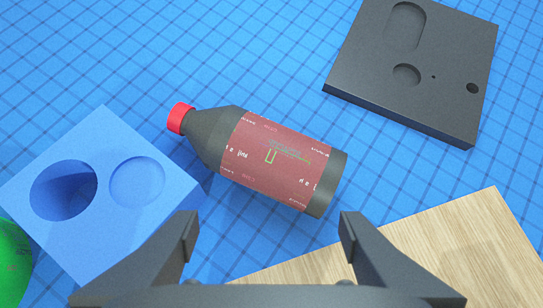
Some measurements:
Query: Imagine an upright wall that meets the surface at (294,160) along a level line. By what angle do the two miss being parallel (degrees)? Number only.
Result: 82
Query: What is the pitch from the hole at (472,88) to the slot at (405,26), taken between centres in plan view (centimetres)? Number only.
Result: 10.9
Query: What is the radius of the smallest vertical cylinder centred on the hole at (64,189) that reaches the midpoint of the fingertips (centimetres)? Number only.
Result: 15.8
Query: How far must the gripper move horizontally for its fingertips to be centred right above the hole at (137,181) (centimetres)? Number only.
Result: 10.9
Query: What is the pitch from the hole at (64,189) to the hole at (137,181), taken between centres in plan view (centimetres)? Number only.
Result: 5.4
